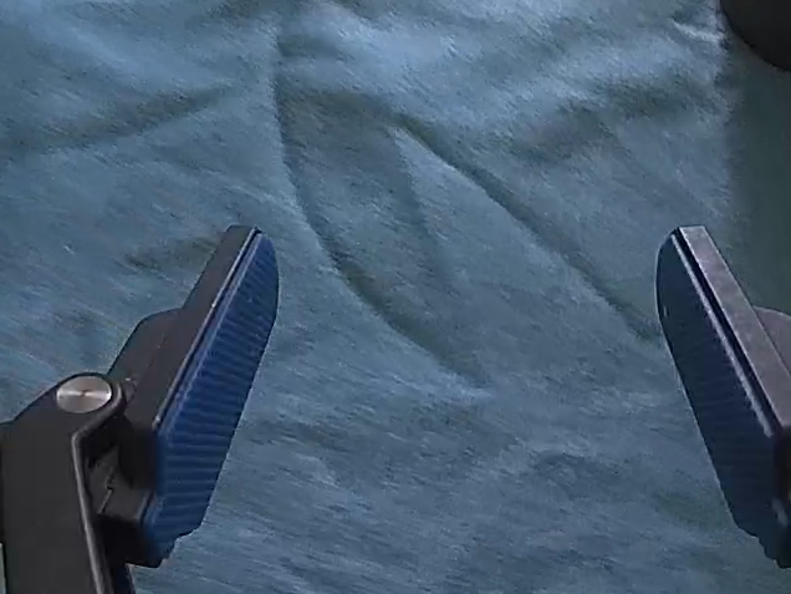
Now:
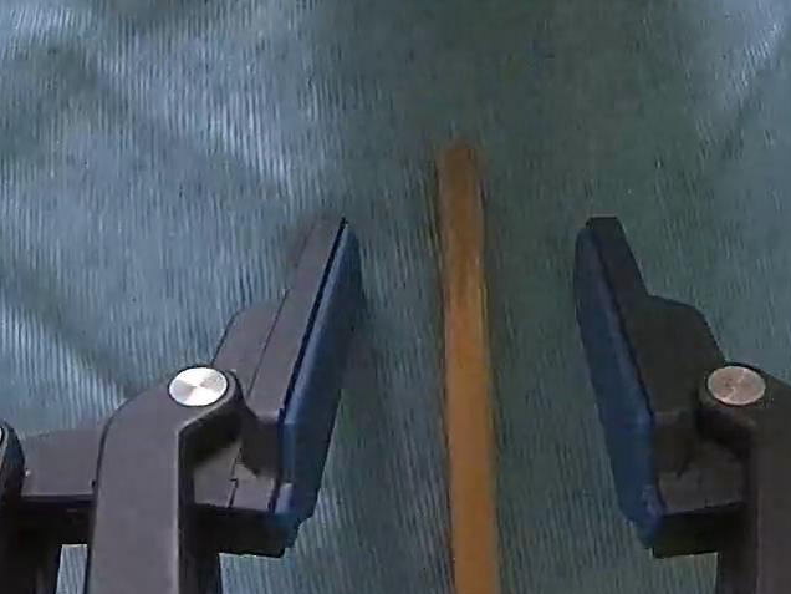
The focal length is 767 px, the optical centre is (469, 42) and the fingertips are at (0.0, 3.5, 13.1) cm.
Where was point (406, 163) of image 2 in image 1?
[775, 220]
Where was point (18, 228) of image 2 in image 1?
[552, 200]
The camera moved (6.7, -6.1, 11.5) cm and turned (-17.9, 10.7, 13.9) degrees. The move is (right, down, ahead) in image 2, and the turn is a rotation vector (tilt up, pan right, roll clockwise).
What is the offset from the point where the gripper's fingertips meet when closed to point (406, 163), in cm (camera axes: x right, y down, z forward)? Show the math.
In image 1: (775, 220)
Lens distortion: large, but it has little effect on this depth
Without the rotation = (775, 220) rotated by (17.9, -10.7, -13.9) degrees = (620, -81)
Parallax in y = -81 - 163 = -244 px
Pixels from centre = -81 - 42 = -123 px
Depth = (focal length * move down - pixels from centre * move ahead) / parallax = (767 * (-6.1) - (-123) * 11.5) / (-244) = (-4678.7 - (-1414.5)) / (-244) = -3264.2 / (-244) = 13.4 cm
Right of the camera = (x - centre x) * depth / focal length = (406 - 469) * 13.4 / 767 = -1.1 cm
Down from the camera = (y - centre y) * depth / focal length = (163 - 42) * 13.4 / 767 = 2.1 cm
Offset = (right, down, depth) - fingertips = (-1.1, 2.1, 13.4) - (0.0, 3.5, 13.1) = (-1.1, -1.4, 0.3) cm
Between the fingers? maybe
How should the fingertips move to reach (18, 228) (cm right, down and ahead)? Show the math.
In image 1: (552, 200)
Lens distortion: too large to triangulate
Estimated depth: about 12.1 cm
Right of the camera: about -8.4 cm
Down from the camera: about 3.4 cm
Offset = (right, down, depth) - fingertips = (-8.4, 3.4, 12.1) - (0.0, 3.5, 13.1) = (-8.4, -0.1, -1.0) cm
Between the fingers? no
